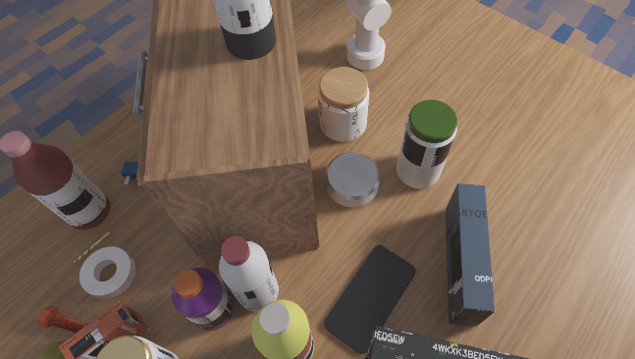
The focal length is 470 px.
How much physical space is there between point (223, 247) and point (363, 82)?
0.342m

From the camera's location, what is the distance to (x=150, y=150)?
1.593 ft

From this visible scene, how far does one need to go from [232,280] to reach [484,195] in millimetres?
351

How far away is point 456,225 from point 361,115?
0.228m

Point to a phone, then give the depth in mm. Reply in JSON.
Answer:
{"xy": [369, 298], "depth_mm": 653}

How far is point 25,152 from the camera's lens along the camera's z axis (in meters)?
0.576

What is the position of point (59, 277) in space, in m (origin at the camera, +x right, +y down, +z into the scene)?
(-0.373, 0.141, 0.697)

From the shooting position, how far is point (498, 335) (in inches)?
24.78

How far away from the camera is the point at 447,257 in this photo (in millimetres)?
681

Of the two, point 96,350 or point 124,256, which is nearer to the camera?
point 96,350

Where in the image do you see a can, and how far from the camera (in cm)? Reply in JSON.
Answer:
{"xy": [352, 179], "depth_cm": 71.2}

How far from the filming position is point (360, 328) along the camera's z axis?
63.5cm

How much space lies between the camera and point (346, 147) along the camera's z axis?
0.781m

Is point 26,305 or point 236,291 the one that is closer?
point 236,291

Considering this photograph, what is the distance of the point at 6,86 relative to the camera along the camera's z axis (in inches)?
67.69

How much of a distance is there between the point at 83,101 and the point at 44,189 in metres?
1.195

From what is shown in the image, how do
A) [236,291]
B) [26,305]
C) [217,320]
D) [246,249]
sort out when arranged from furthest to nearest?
1. [26,305]
2. [217,320]
3. [236,291]
4. [246,249]

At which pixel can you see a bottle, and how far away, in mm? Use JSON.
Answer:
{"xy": [55, 181], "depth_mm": 616}

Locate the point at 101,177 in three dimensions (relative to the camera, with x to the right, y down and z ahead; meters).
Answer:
(-0.351, -0.005, 0.774)

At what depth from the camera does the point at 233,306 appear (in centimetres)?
65.7
